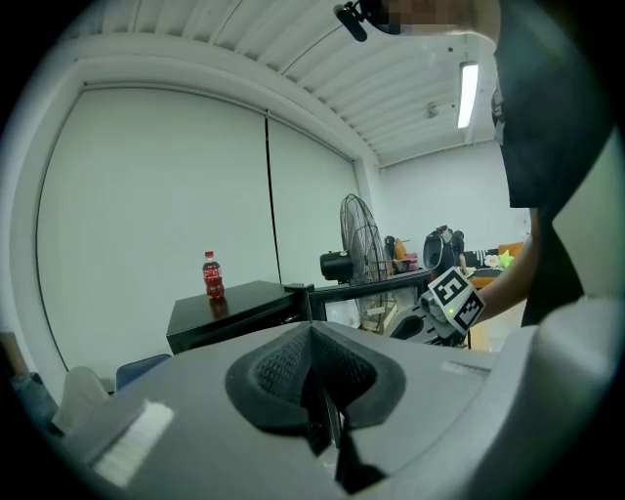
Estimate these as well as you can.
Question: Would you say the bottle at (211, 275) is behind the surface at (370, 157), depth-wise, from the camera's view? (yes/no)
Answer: No

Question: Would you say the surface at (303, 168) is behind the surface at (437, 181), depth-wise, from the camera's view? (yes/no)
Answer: No

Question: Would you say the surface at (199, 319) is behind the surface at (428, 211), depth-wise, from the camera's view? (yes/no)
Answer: No

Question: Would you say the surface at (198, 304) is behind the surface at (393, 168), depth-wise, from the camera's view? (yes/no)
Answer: No

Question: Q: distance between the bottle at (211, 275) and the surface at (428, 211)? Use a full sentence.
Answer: The bottle at (211, 275) and the surface at (428, 211) are 3.31 metres apart.

